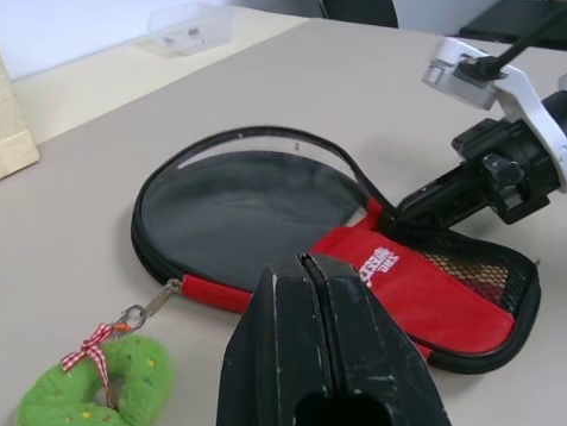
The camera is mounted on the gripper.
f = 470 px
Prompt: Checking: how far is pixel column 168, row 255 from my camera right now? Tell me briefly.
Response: 11.7 in.

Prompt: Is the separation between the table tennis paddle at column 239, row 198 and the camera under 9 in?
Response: no

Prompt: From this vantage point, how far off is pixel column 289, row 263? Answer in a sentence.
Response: The camera is 3.3 in from pixel column 289, row 263.

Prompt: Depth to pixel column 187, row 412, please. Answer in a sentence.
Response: Its depth is about 8.7 in.

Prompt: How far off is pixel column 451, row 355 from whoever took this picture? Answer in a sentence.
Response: It's roughly 9.1 in from the lens.

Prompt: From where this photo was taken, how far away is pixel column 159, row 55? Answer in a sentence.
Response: Pixel column 159, row 55 sits about 27.2 in away.

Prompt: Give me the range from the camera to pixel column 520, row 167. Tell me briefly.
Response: 10.4 in.

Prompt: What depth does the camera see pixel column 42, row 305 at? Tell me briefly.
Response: 11.1 in, roughly.

